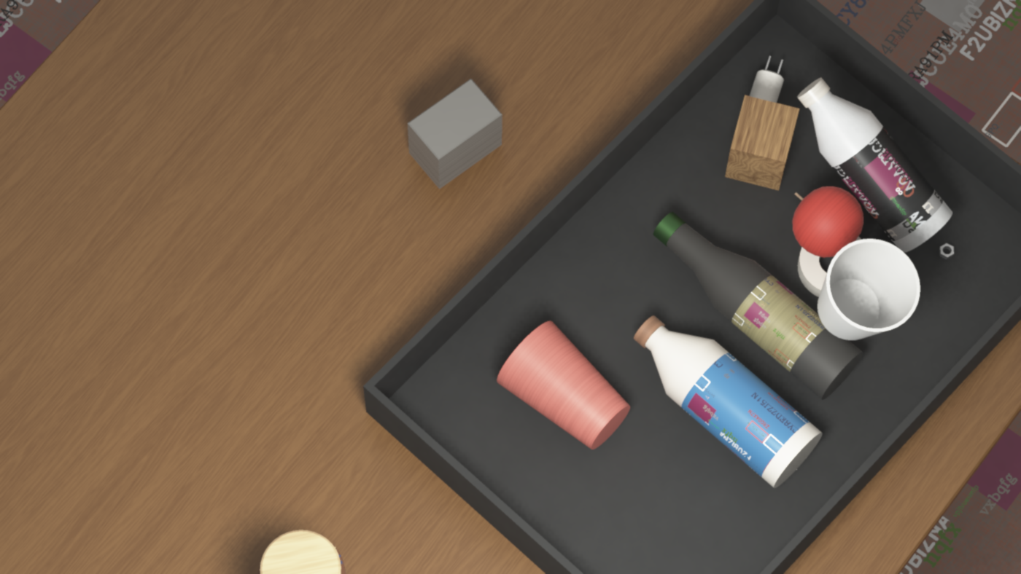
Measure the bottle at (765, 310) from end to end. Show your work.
Actual size: about 23.6 cm
Endpoints: (661, 221), (845, 378)
Size in the image = sqrt((845 - 661)^2 + (378 - 221)^2) = 242 px
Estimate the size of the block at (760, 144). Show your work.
Actual size: about 8.6 cm
Endpoints: (751, 183), (771, 102)
Size in the image = sqrt((771 - 751)^2 + (183 - 102)^2) = 83 px
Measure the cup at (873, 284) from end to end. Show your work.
Actual size: about 9.6 cm
Endpoints: (855, 339), (887, 243)
Size in the image = sqrt((887 - 855)^2 + (339 - 243)^2) = 101 px
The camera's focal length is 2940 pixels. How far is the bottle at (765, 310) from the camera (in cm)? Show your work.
Depth = focal length * actual size / size in the image = 2940 * 23.6 / 242 = 286.7 cm
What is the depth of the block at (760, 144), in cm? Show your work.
Depth = focal length * actual size / size in the image = 2940 * 8.6 / 83 = 304.6 cm
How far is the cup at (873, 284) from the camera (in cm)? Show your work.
Depth = focal length * actual size / size in the image = 2940 * 9.6 / 101 = 279.4 cm
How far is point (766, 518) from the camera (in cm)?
279.9
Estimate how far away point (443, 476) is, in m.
2.797
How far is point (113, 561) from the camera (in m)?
2.781
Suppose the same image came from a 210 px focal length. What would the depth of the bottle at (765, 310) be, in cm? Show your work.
Depth = focal length * actual size / size in the image = 210 * 23.6 / 242 = 20.5 cm
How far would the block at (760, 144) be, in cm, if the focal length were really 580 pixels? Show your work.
Depth = focal length * actual size / size in the image = 580 * 8.6 / 83 = 60.1 cm
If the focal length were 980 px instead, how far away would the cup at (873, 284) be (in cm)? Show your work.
Depth = focal length * actual size / size in the image = 980 * 9.6 / 101 = 93.1 cm
